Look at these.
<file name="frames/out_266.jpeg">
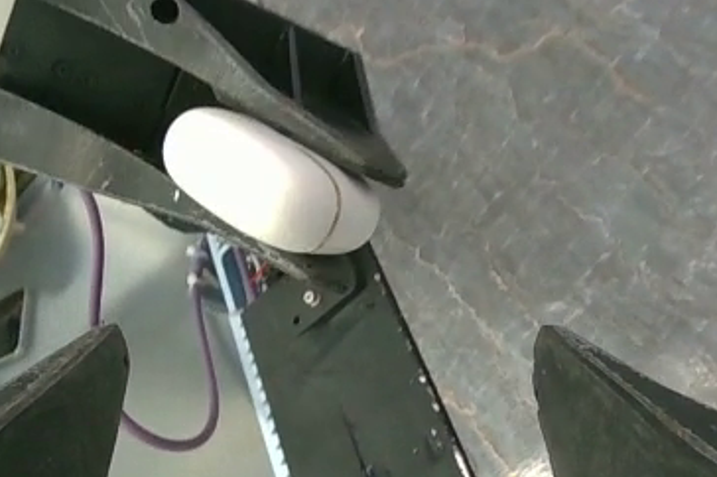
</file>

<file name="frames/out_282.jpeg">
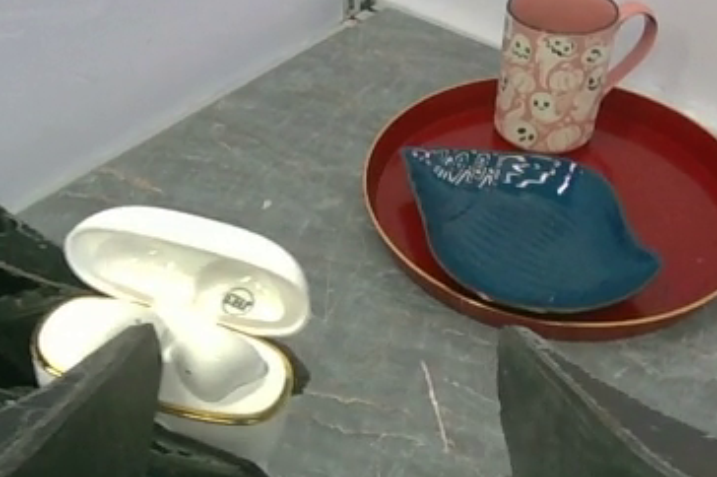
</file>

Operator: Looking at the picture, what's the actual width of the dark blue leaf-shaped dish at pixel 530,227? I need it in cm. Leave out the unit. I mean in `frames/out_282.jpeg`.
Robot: 15.0
